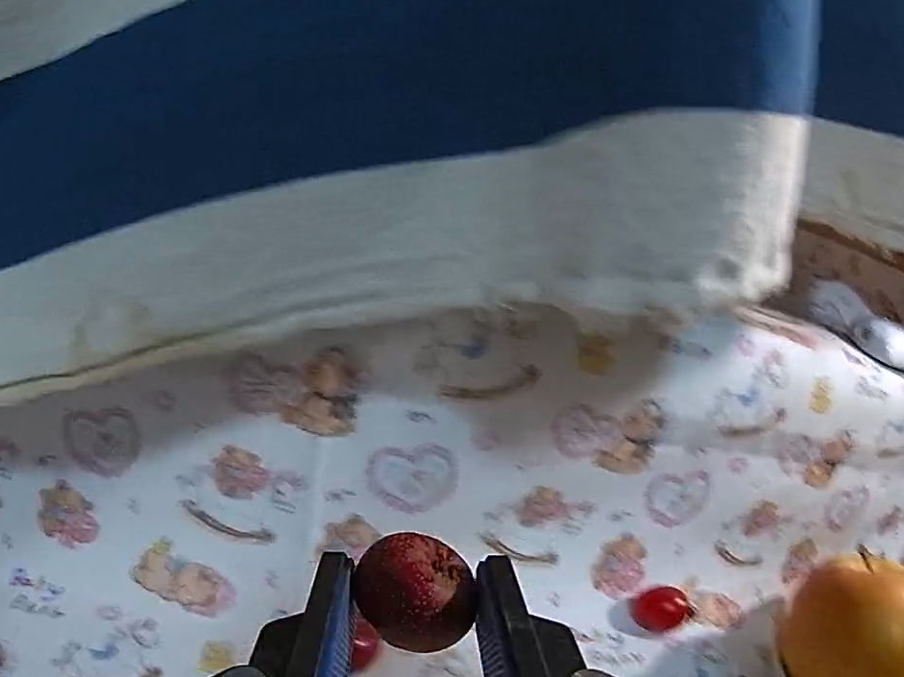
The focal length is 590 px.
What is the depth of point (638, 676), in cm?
23.6
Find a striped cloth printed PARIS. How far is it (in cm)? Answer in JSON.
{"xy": [316, 64], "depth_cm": 13.7}
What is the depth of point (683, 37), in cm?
10.5
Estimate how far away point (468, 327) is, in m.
0.22
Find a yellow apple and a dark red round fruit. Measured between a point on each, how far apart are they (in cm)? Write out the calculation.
Yellow apple: pixel (868, 647), depth ≈ 16.3 cm
Dark red round fruit: pixel (414, 592), depth ≈ 11.1 cm
Gap across the image ≈ 18.5 cm
Depth gap = 16.3 - 11.1 = 5.2 cm
Straight-line distance = sqrt(gap across the image^2 + depth gap^2) = sqrt(18.5^2 + 5.2^2) = 19.2 cm
